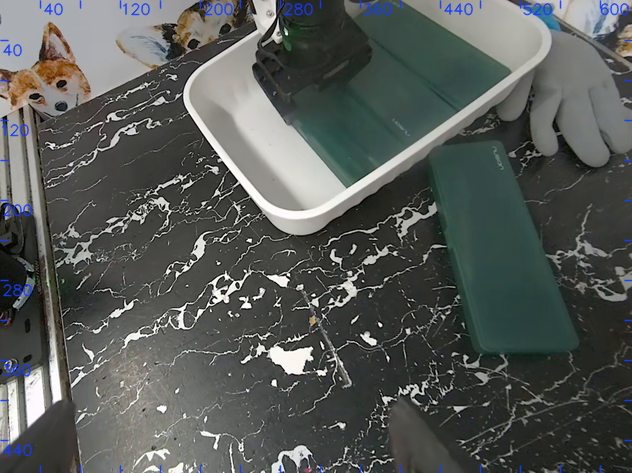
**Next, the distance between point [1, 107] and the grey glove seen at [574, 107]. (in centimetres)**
77

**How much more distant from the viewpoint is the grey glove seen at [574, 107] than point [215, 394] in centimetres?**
10

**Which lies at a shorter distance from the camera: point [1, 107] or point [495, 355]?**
point [495, 355]

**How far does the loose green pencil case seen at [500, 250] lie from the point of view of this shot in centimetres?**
37

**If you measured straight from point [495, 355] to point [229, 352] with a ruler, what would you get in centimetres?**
23

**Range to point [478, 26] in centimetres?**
47

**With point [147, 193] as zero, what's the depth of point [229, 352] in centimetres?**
-7

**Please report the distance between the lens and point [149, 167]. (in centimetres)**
44

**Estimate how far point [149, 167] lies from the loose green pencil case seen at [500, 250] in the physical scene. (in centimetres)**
40

